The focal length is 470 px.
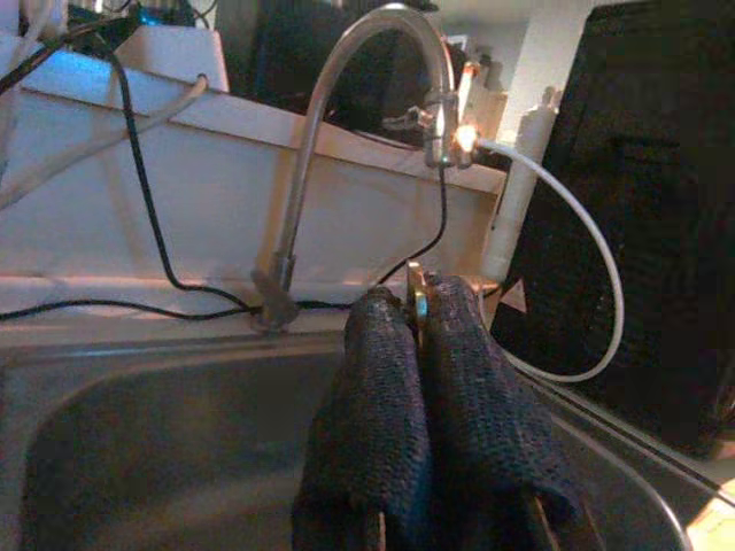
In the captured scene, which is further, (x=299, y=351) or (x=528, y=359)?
(x=528, y=359)

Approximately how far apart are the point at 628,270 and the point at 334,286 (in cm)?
34.5

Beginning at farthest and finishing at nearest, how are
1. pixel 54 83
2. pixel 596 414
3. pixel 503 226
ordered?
pixel 503 226
pixel 596 414
pixel 54 83

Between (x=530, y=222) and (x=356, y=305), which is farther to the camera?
(x=530, y=222)

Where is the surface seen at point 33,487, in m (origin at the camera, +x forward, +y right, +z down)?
(0.273, -0.201, 0.124)

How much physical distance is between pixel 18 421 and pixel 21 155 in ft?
0.679

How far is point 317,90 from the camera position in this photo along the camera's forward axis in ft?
1.419

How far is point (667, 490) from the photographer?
1.348ft

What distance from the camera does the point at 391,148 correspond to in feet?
1.827

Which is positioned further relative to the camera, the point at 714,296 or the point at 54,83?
the point at 714,296

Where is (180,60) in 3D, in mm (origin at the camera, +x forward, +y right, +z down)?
(380, -159, -181)

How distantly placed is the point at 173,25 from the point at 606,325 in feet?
1.684

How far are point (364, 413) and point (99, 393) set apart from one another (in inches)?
14.92

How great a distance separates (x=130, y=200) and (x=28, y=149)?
85 millimetres

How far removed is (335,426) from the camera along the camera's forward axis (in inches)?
2.42

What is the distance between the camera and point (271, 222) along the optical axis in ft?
1.716

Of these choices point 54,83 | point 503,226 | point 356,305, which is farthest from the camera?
point 503,226

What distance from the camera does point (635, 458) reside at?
1.478 ft

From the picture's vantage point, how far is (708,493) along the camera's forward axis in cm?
41.2

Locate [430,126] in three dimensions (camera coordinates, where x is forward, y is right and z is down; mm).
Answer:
(333, 42, -109)

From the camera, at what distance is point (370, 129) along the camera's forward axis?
22.91 inches

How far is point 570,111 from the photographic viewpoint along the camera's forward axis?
54.6 cm

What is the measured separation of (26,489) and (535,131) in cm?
60.8
